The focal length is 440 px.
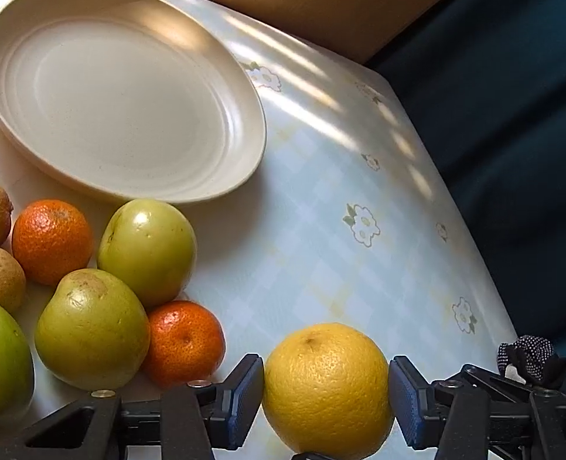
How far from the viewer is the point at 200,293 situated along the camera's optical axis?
22.6cm

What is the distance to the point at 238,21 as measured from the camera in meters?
0.417

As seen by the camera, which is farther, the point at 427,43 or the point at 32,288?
the point at 427,43

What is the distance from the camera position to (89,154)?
21.9 centimetres

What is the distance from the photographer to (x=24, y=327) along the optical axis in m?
0.157

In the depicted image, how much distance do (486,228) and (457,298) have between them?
212 millimetres

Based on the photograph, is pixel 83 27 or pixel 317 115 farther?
pixel 317 115

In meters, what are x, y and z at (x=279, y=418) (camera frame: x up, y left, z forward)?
(-0.067, 0.002, 0.145)

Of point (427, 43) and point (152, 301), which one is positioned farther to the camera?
point (427, 43)

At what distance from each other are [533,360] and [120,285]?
0.368 m

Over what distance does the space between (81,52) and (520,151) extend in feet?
1.742

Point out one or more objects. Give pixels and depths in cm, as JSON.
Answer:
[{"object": "yellow citrus", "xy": [328, 392], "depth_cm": 14.0}, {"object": "flower-print bench", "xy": [331, 216], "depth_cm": 33.8}, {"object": "bare plate", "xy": [114, 99], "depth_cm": 25.0}]

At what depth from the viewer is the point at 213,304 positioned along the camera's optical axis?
228 millimetres

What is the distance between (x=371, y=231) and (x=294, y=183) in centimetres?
8.2

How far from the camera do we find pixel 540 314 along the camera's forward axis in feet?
1.695

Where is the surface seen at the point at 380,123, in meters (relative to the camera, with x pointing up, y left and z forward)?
(0.128, -0.114, 0.502)

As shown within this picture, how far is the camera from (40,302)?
0.546ft

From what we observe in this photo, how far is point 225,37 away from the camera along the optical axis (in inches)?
15.08
